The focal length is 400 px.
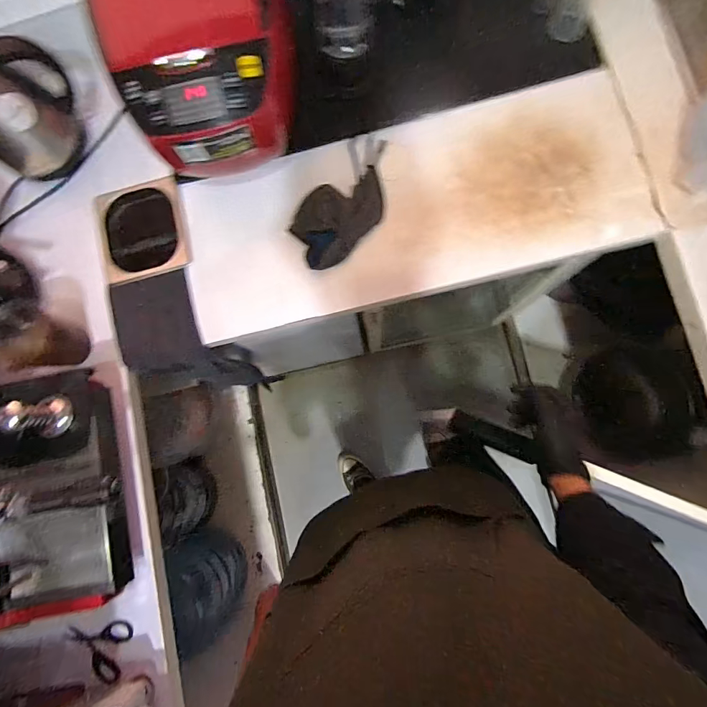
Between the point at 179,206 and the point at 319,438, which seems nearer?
the point at 179,206

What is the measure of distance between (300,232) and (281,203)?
0.07 m

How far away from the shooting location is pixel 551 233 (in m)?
0.66

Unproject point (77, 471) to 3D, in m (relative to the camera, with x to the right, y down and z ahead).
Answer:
(-0.398, 0.171, 0.553)

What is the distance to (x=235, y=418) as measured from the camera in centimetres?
139.6

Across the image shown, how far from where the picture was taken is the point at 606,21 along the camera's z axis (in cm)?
68.9

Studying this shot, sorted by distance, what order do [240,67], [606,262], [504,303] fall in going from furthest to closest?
[504,303] → [606,262] → [240,67]

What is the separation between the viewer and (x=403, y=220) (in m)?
0.68

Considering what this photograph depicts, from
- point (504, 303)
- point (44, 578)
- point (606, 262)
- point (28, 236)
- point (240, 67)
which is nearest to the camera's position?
point (240, 67)

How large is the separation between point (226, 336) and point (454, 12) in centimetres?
66.6

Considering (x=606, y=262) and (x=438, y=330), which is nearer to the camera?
(x=606, y=262)

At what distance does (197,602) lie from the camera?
1.01m

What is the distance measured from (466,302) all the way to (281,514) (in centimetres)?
103.2

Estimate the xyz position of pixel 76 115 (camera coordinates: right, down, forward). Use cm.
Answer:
(-49.1, -42.1, 69.7)

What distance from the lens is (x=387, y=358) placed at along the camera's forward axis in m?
1.55

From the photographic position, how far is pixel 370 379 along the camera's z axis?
154.7 centimetres

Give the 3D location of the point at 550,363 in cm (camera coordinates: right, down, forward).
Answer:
(66.1, 3.5, 139.2)

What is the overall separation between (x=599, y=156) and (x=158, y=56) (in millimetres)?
674

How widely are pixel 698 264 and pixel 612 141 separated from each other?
23.6cm

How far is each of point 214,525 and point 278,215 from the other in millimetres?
1063

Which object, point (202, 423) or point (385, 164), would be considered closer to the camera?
point (385, 164)

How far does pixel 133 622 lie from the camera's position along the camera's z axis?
59.6 centimetres

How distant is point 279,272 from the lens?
674 mm
